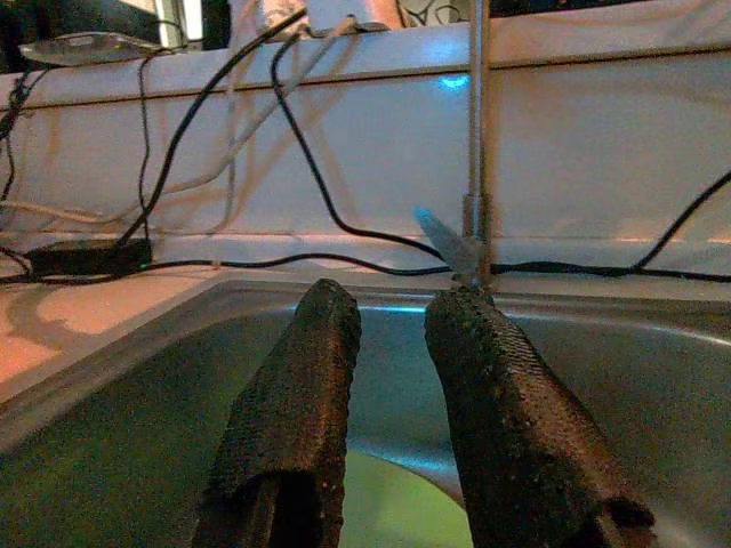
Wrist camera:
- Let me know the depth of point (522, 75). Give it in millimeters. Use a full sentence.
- The distance between the lens and point (522, 75) is 390 millimeters.
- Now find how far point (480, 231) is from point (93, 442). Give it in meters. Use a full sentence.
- The distance of point (93, 442) from point (480, 231) is about 0.324 meters.
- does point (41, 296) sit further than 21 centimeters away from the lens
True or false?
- true
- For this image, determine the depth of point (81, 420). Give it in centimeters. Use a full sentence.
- The camera sees point (81, 420) at a depth of 28.4 centimeters.
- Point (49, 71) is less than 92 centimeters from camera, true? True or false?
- true
